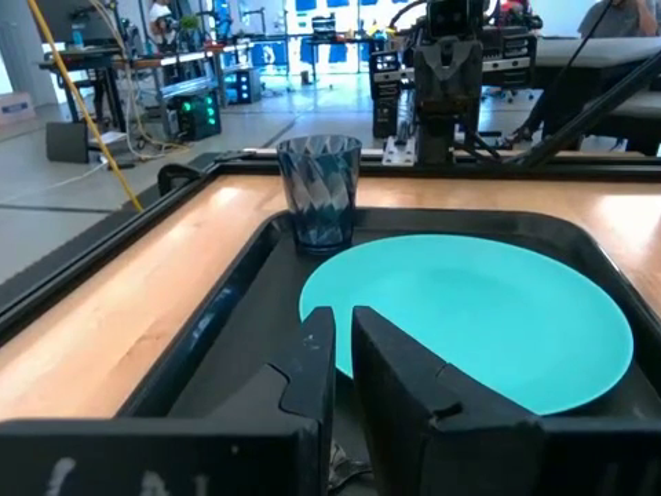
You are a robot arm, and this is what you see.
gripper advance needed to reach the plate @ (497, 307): 10 inches.
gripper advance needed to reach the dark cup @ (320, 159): 14 inches.
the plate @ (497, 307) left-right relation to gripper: Right.
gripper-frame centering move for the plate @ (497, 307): Right 6 inches and down 5 inches.
